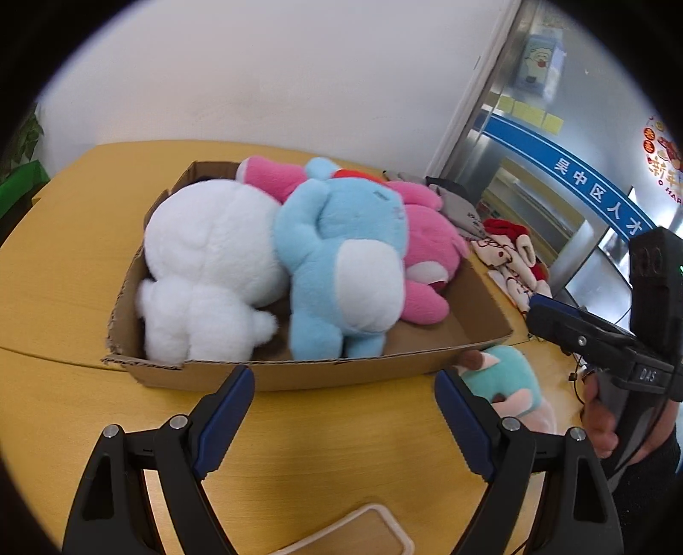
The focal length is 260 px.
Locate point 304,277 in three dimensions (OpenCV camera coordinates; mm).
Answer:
(-31, -14, 210)

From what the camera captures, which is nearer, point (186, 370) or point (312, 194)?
point (186, 370)

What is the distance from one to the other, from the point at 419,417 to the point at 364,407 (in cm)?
6.8

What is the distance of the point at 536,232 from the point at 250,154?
0.93 m

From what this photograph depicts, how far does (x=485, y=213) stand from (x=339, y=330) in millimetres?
917

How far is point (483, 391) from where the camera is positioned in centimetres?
24.5

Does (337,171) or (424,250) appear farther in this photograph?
(424,250)

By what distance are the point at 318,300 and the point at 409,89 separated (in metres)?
0.89

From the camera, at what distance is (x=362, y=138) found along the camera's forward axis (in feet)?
2.61

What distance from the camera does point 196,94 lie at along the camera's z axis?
50.9 cm

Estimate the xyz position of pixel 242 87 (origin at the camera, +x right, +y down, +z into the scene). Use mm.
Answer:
(-300, -621, 548)

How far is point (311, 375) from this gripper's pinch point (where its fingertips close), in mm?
86

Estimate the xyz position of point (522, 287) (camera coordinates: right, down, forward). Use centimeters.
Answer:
(46.3, -1.9, 55.6)

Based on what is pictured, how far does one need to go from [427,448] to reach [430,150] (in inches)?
40.24

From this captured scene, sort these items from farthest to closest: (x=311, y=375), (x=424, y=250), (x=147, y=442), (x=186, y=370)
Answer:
(x=424, y=250), (x=311, y=375), (x=186, y=370), (x=147, y=442)

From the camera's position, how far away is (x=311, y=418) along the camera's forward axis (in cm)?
22.8

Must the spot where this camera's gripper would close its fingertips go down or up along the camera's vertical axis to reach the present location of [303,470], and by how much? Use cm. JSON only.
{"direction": "down", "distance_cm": 11.9}

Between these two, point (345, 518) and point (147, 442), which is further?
point (345, 518)

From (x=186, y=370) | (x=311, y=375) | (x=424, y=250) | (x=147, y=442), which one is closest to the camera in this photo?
(x=147, y=442)

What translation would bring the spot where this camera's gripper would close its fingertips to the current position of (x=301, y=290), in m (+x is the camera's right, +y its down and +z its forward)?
(-0.034, -0.039, 0.083)

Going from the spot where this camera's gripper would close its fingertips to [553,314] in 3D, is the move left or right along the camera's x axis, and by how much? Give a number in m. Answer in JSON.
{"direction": "right", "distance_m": 0.119}

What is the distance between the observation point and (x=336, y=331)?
222mm

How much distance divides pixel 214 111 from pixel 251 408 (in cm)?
81.9

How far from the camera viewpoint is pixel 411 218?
348 mm

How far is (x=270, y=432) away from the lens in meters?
0.20

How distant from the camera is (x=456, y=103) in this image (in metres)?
0.73

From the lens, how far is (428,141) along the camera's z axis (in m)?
0.85
